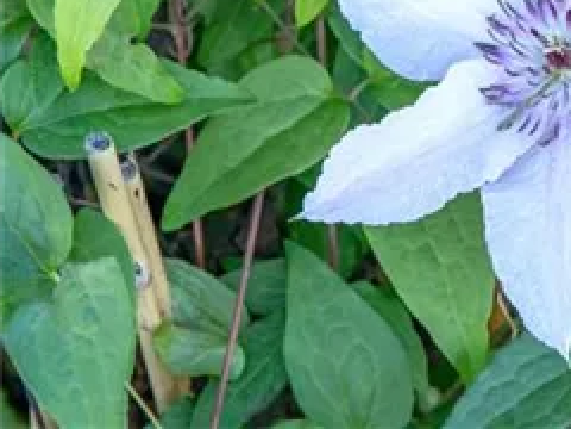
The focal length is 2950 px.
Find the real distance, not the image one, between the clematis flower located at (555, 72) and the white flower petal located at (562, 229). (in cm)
roughly 4 cm
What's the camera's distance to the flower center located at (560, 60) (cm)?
roughly 82 cm
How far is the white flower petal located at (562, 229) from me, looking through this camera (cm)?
roughly 81 cm
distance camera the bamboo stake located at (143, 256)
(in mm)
roughly 881 mm
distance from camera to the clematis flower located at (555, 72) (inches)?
roughly 32 in
